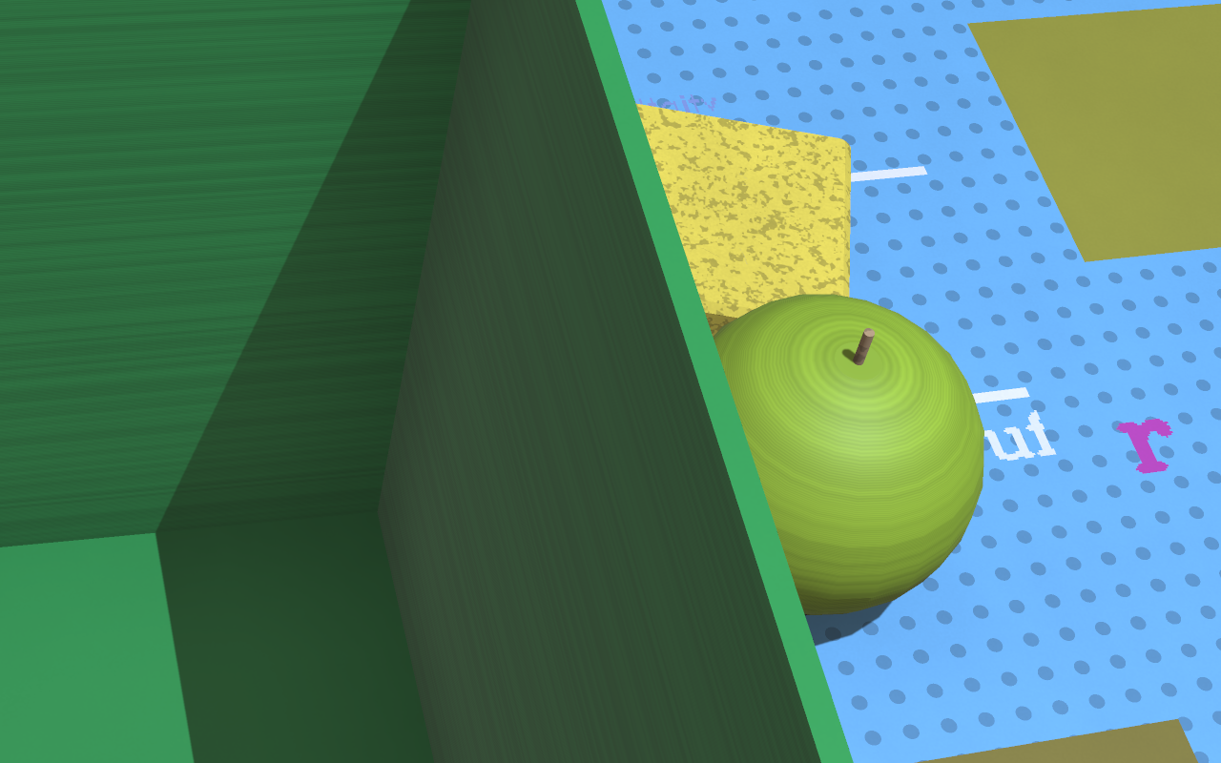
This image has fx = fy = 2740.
1. The surface at (1152, 9) farther than the surface at (99, 186) by? Reply in plain English.
Seen from the camera, the surface at (1152, 9) lies further off than the surface at (99, 186) by about 27.9cm.
2. In the actual world, the surface at (1152, 9) is how far from the surface at (354, 567)? Reply in plain English.
Measured in 3D, the distance from the surface at (1152, 9) to the surface at (354, 567) is 32.4cm.
3. Between the surface at (348, 401) and the surface at (99, 186), what's the distance? Reply in plain English.
Straight-line distance, the surface at (348, 401) to the surface at (99, 186): 9.5cm.
4. How far does the surface at (882, 319) lie from the point of view of this shot? Reply in plain English.
The camera is separated from the surface at (882, 319) by 63.0cm.
